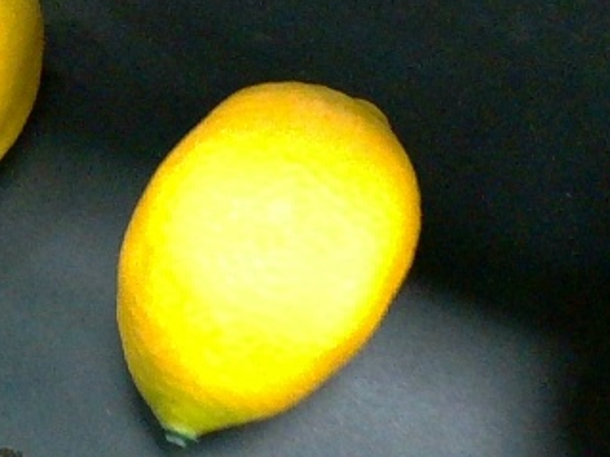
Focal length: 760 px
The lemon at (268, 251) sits 0.152 m from the camera.
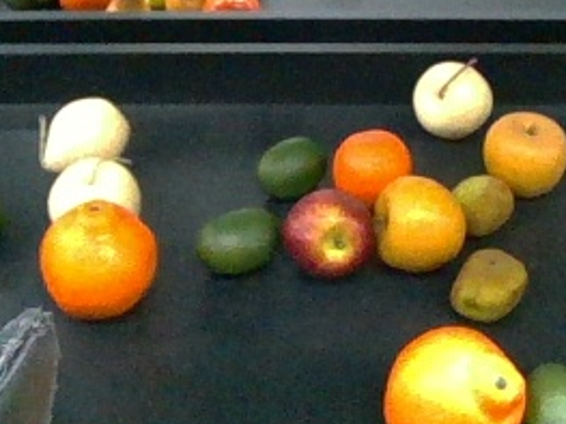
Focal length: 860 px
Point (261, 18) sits 1.114 m from the camera.
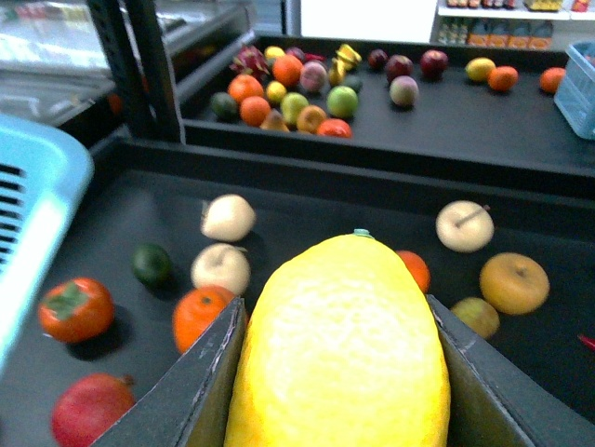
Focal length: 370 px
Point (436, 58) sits 1.244 m from the camera.
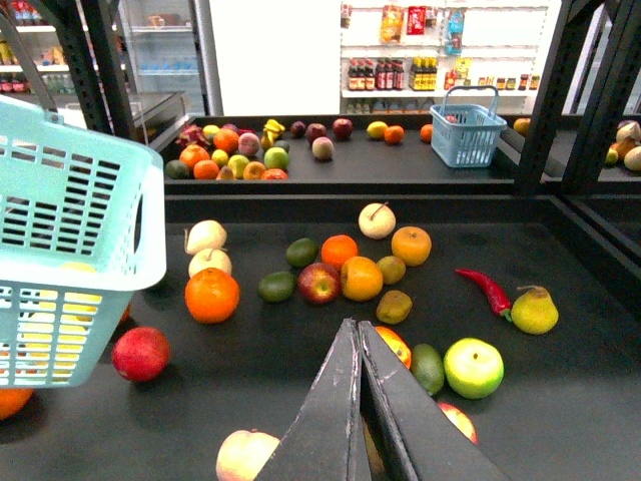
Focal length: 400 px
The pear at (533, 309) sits 0.683 m from the camera.
